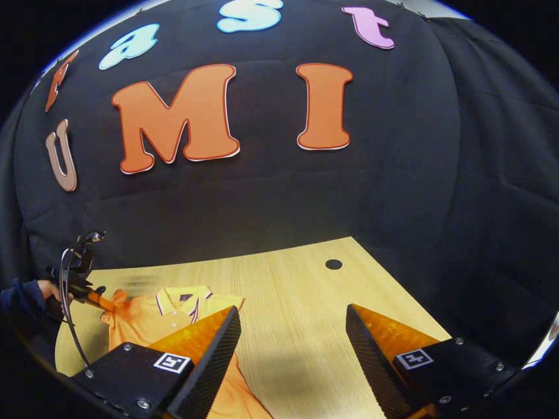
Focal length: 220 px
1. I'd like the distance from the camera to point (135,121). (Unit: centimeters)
40.8 cm.
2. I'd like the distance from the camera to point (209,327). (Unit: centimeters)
10.5 cm.
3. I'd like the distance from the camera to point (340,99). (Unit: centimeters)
47.9 cm.
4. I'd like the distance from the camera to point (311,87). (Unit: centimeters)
45.7 cm.
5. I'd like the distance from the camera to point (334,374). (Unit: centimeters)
24.4 cm.
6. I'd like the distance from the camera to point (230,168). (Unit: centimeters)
53.3 cm.
